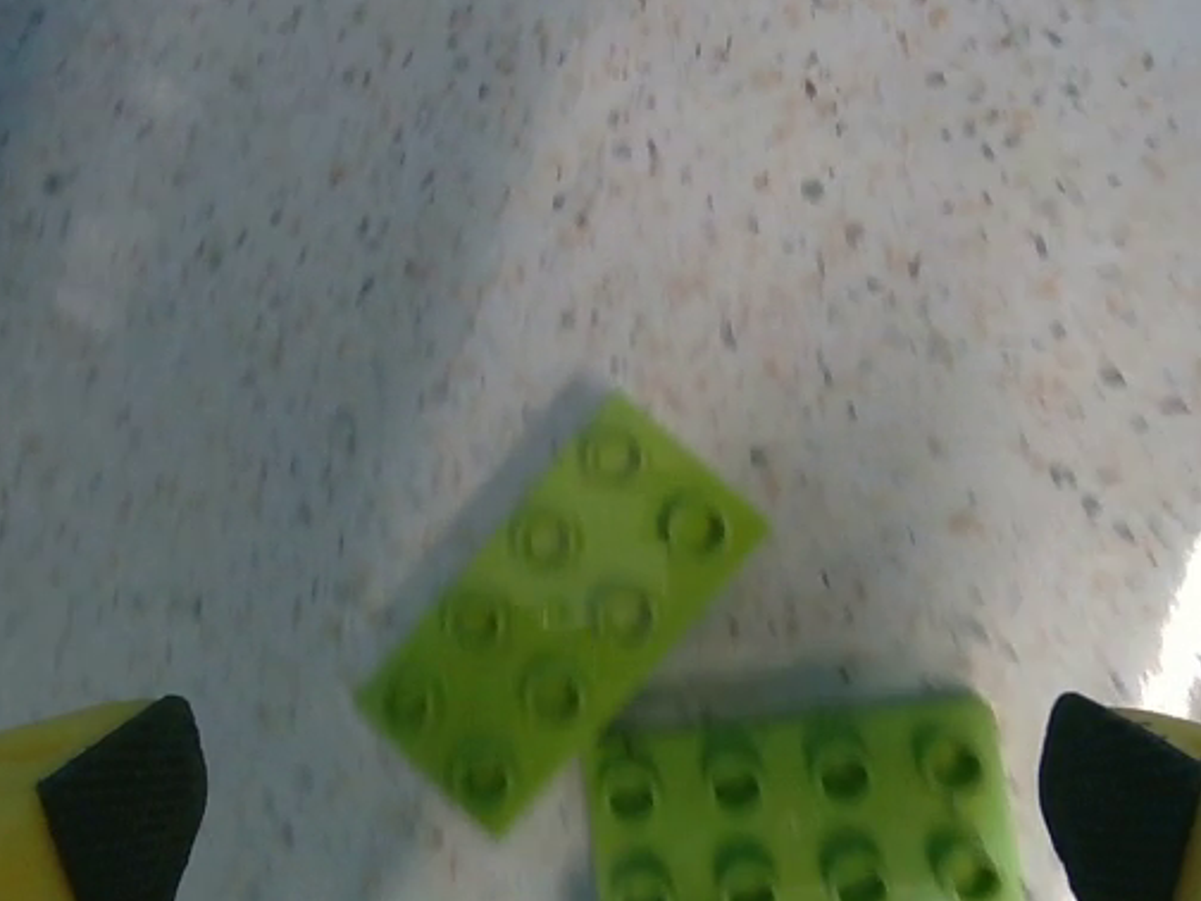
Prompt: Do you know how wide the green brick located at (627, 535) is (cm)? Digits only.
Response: 3.1

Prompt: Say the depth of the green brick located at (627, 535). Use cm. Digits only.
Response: 13.7

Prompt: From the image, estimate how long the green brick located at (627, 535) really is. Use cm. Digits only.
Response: 6.2

